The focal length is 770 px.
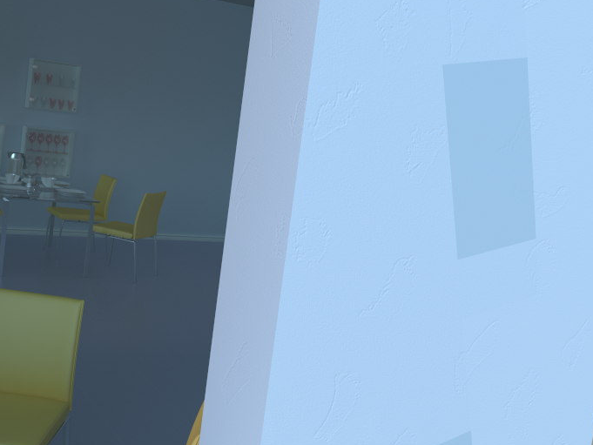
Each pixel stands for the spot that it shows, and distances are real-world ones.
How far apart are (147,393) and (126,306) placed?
1.54m

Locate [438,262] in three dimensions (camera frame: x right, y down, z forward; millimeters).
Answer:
(231, 65, 1275)

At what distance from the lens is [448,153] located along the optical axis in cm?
124

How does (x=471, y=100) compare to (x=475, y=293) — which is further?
(x=475, y=293)

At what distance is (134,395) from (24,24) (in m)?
4.45

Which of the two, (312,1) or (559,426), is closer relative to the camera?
(312,1)

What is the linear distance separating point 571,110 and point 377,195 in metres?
0.43

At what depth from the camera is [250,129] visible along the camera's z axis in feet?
4.04

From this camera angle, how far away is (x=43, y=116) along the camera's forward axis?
709 cm

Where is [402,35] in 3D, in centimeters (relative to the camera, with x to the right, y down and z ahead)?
(16, -28, 116)

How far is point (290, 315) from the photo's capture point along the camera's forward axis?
3.75ft

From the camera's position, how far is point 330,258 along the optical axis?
116 centimetres

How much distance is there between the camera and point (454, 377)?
1.34 m

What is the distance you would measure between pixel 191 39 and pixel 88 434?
17.3 ft

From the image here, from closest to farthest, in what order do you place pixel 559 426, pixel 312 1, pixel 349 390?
pixel 312 1 < pixel 349 390 < pixel 559 426

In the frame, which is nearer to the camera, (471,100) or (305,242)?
(305,242)

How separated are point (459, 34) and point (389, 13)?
14 cm

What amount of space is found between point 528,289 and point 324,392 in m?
0.44

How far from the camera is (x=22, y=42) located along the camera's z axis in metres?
6.87

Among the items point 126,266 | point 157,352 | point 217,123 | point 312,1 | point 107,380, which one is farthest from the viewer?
point 217,123

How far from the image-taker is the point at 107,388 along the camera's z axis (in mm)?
3714

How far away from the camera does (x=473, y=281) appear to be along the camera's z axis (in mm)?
1322

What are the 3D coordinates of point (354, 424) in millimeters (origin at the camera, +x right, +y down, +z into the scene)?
(92, 320, 1245)
